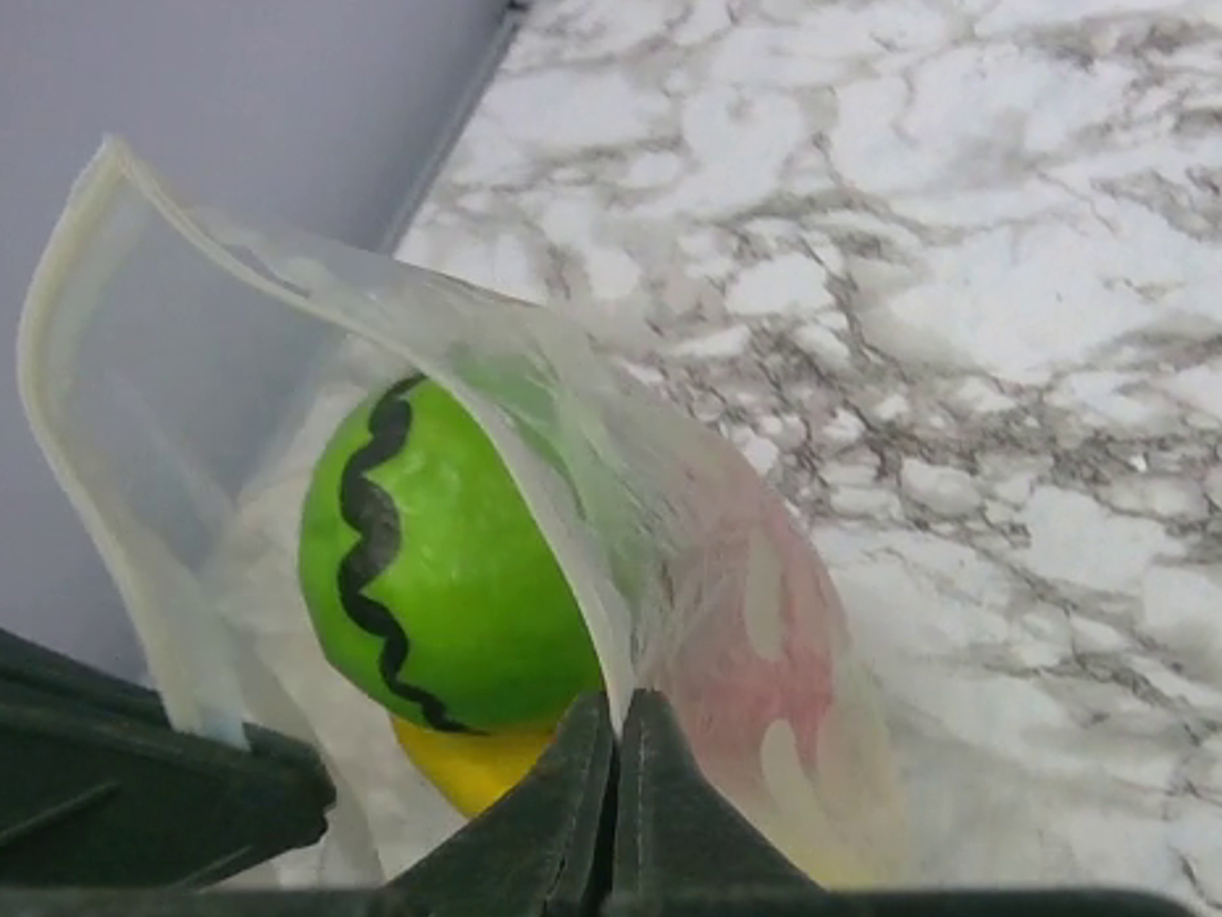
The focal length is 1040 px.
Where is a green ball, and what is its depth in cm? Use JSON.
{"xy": [437, 595], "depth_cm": 17.7}
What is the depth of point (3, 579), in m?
0.554
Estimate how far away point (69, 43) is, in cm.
51.5
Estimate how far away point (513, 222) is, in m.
0.626
